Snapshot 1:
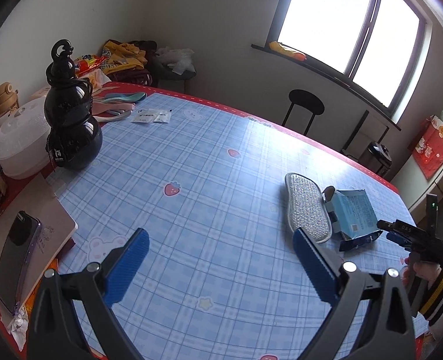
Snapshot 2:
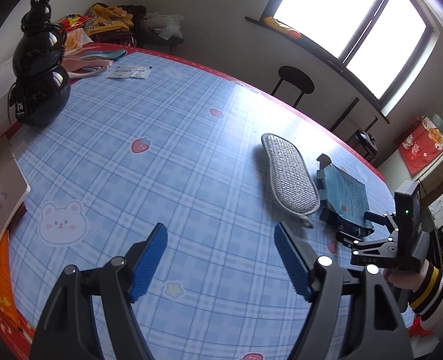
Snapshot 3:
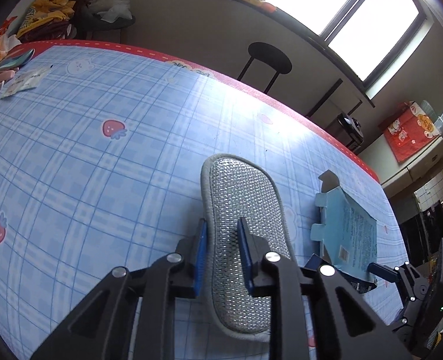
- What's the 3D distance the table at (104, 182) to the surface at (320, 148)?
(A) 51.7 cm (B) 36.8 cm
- B
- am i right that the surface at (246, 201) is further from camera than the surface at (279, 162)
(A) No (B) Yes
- A
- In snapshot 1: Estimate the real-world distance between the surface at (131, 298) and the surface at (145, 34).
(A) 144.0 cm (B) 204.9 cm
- A
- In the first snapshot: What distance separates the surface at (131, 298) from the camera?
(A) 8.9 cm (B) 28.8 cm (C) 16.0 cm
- C
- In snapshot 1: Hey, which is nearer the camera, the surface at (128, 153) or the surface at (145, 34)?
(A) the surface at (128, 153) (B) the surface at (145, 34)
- A
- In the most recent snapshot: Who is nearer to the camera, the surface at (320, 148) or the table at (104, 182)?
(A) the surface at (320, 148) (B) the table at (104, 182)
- B
